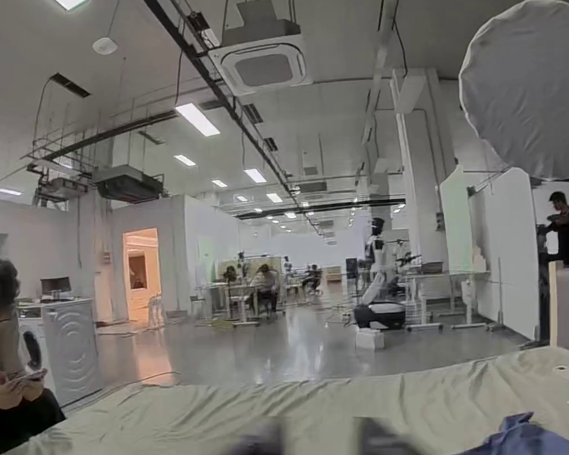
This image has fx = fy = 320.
Camera-to-pixel column 191, row 412 range (m)? No need to be exact. Number only.
0.9

What's the additional depth of pixel column 286, row 206 compared with pixel column 391, row 339 (m)? No need to be exact. Number only.
5.2

depth of pixel column 85, row 309
In m, please. No need to be exact. Number only.
2.4

How far off is pixel column 394, row 261 from pixel column 391, row 339 (m)? No need to be exact. Number only.
1.2

Straight-line distance, pixel column 191, row 412 to pixel column 259, row 174 (m)? No need to be exact. Number only.
7.7

I'm trying to figure out if pixel column 370, row 161 or pixel column 394, row 261 is closer to the camera. Which?
pixel column 394, row 261

